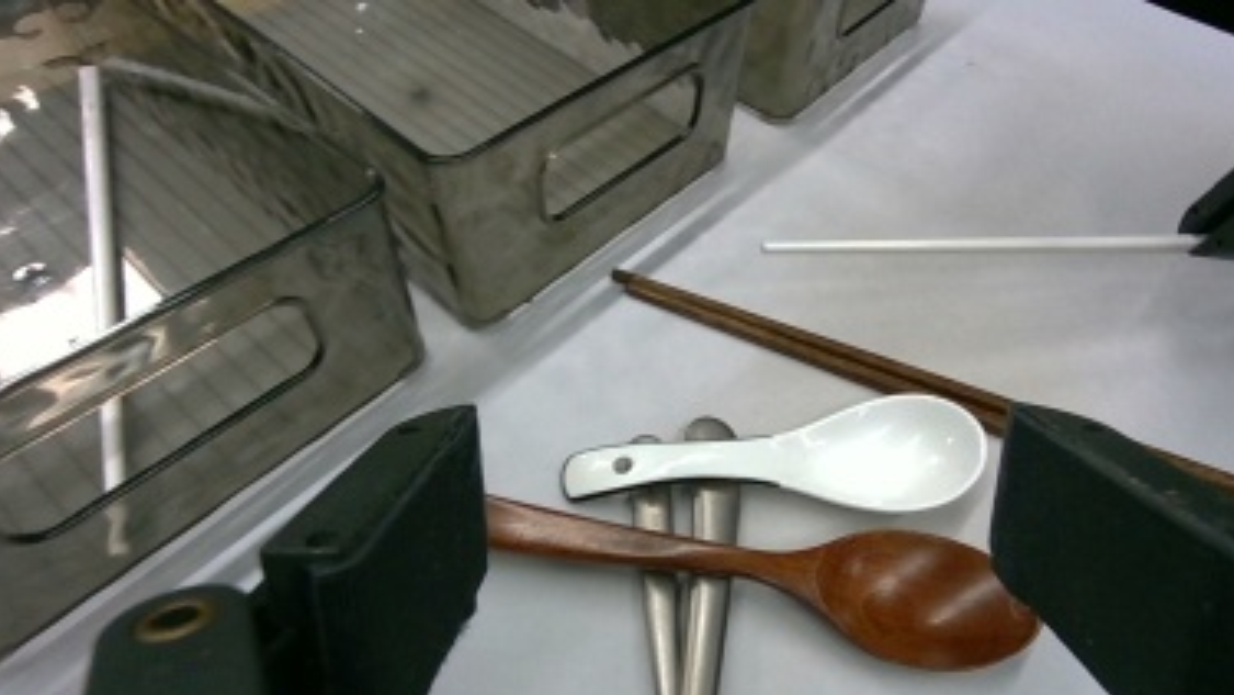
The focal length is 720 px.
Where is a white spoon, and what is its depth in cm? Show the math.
Position in the image: (886, 456)
Opposite edges: (574, 454), (985, 454)
Size in pixels = 985 - 574 = 411 px
Physical size: about 13.1 cm
Distance from the camera = focal length * physical size / size in pixels = 720 * 13.1 / 411 = 22.9 cm
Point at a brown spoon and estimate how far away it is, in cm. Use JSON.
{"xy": [903, 587], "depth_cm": 20.3}
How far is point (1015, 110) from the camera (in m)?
0.376
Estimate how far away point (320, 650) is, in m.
0.064
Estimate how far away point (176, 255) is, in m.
0.266
